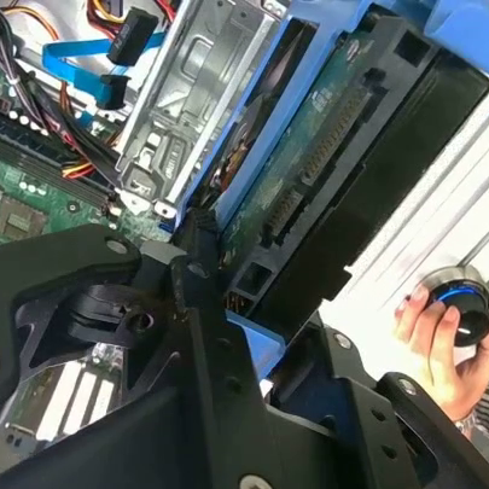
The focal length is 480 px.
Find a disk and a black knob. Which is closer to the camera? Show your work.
Disk: pixel (309, 168), depth ≈ 10.2 cm
Black knob: pixel (464, 302), depth ≈ 44.3 cm
Depths: 10.2 < 44.3
Closer: disk
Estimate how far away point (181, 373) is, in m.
0.086
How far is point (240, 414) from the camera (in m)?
0.075
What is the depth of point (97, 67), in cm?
37.8
